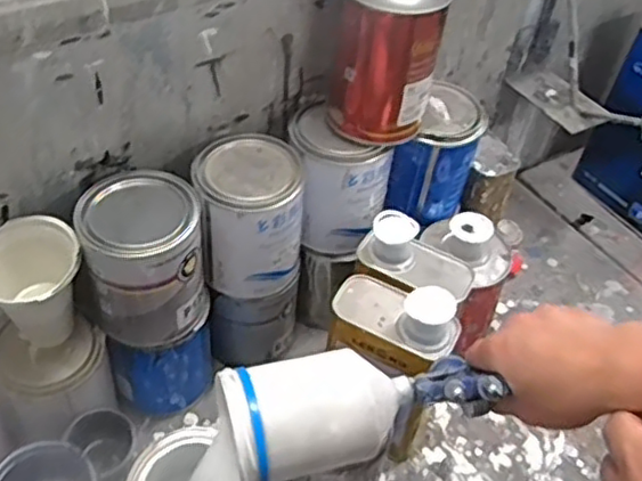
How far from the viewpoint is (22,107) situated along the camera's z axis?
1.886ft

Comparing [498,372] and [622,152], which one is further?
[622,152]

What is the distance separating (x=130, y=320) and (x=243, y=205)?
15.4 cm

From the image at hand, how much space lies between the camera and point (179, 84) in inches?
25.81

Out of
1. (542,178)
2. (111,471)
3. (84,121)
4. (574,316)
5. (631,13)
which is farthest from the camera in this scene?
(542,178)

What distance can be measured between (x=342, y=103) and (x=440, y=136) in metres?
0.109

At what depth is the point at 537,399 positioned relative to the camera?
1.607ft

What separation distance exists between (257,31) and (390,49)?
126mm

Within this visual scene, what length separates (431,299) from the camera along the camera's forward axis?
650mm

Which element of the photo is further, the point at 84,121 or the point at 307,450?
the point at 84,121

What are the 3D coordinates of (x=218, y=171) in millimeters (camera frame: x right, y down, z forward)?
(-97, -65, 666)

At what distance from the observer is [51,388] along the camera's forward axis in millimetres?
645

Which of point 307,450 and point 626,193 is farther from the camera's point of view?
point 626,193

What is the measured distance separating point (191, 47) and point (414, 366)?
354 millimetres

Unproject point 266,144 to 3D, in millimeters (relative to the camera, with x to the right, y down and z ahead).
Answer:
(-55, -97, 706)

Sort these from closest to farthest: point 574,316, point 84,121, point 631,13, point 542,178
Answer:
point 574,316
point 84,121
point 631,13
point 542,178

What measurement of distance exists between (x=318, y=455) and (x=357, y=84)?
13.65 inches

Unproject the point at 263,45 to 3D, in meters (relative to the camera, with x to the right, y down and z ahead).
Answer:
(-0.055, -0.189, 0.676)

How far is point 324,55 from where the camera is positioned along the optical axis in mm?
728

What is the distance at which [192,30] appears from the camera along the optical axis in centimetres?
62.8

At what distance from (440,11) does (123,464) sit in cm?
51.8

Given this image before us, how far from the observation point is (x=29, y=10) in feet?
1.593

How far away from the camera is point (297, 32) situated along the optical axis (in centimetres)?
69.6
